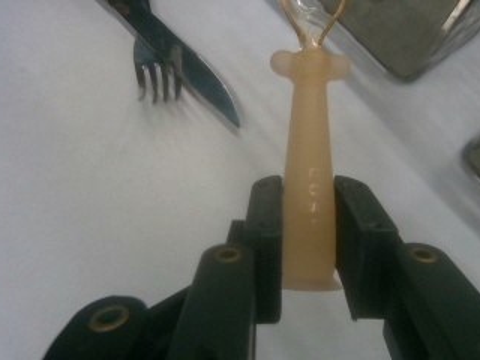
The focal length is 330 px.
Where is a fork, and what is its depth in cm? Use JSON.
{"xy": [147, 63], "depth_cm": 17.7}
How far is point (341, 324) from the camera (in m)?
0.143
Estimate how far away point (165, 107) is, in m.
0.171
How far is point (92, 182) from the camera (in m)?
0.158
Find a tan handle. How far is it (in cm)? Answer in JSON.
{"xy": [308, 66], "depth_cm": 9.2}
